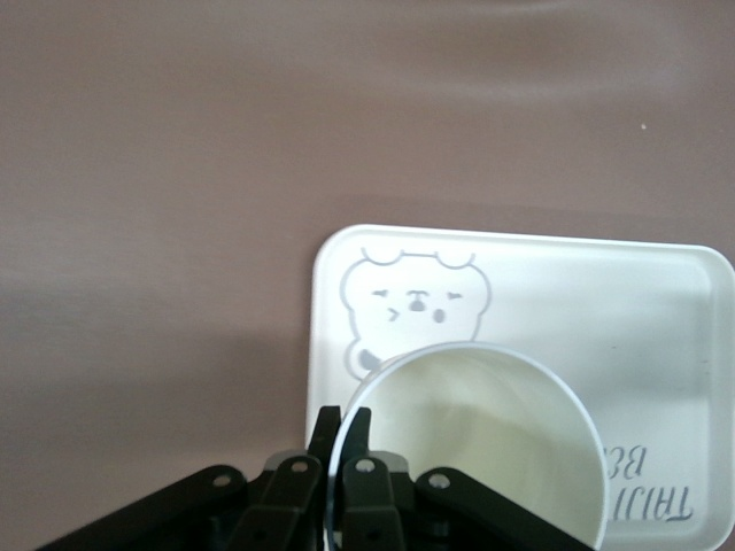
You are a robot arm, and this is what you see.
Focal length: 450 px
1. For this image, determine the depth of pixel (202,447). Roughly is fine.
28 cm
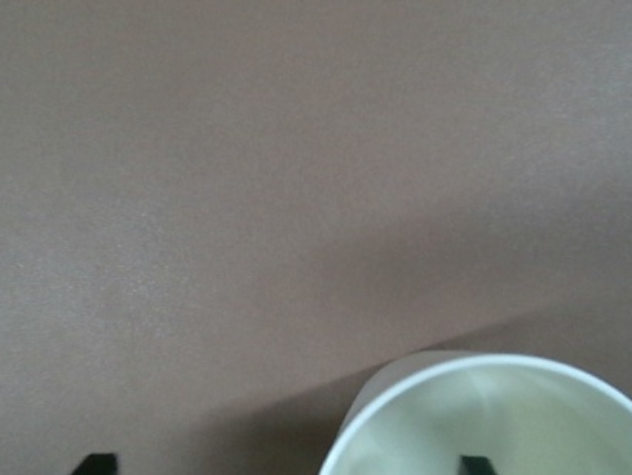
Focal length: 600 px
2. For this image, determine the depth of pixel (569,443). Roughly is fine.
17 cm
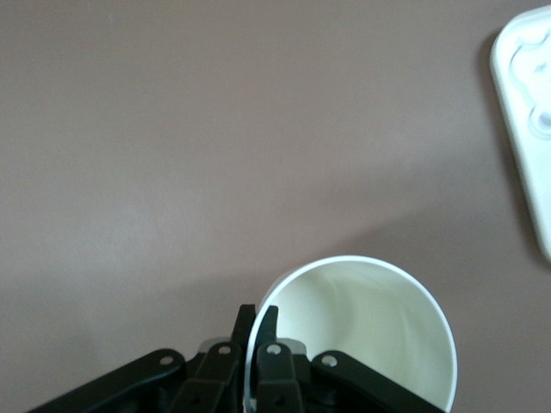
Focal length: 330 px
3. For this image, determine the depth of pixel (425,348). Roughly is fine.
16 cm
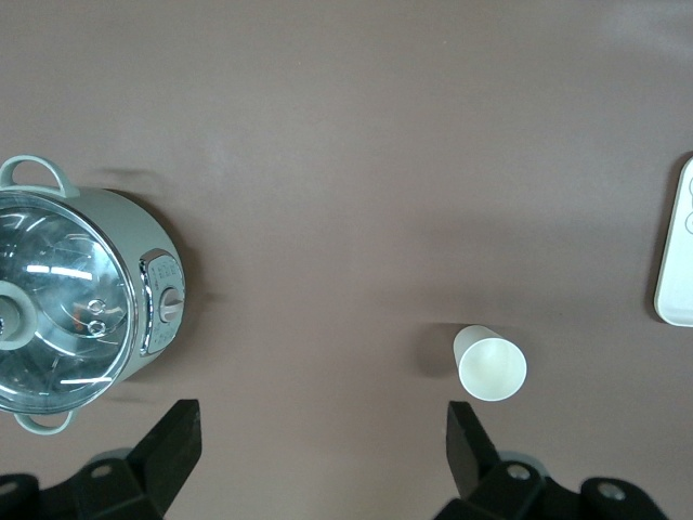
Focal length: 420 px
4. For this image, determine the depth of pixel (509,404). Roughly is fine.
57 cm
